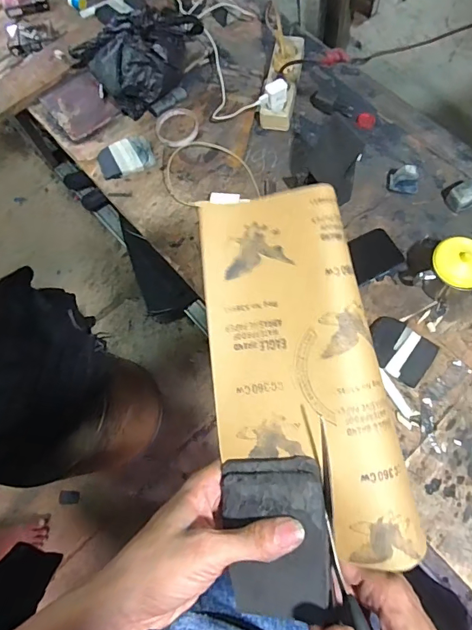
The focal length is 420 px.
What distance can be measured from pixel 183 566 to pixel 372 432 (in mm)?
151

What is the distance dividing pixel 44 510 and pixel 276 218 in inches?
59.76

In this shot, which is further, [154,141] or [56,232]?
[56,232]

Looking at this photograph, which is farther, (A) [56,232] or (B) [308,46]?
(A) [56,232]

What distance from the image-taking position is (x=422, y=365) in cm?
63.8

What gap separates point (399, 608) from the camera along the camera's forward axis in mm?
301

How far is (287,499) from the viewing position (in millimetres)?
293

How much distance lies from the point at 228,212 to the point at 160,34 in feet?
2.199

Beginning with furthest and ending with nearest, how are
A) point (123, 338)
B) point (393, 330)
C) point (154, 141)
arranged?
point (123, 338)
point (154, 141)
point (393, 330)

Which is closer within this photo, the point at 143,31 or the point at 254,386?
the point at 254,386

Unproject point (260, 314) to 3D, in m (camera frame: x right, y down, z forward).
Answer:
(0.020, -0.001, 0.322)

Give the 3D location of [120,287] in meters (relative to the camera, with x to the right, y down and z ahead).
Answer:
(-0.448, -0.111, 1.672)

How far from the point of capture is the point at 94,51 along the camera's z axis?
0.798 metres

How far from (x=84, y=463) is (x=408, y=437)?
83.6 centimetres

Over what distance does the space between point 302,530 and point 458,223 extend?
634 mm

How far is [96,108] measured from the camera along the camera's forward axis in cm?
84.5

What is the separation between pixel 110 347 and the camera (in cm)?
159.5

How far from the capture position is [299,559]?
0.939ft

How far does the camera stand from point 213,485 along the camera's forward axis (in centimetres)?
31.5

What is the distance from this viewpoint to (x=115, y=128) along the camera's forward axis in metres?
0.830

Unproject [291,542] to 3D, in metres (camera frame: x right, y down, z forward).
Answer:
(0.037, 0.148, 0.281)

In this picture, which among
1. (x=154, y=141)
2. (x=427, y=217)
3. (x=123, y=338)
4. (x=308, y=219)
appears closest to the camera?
(x=308, y=219)

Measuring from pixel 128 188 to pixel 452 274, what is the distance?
0.575 meters
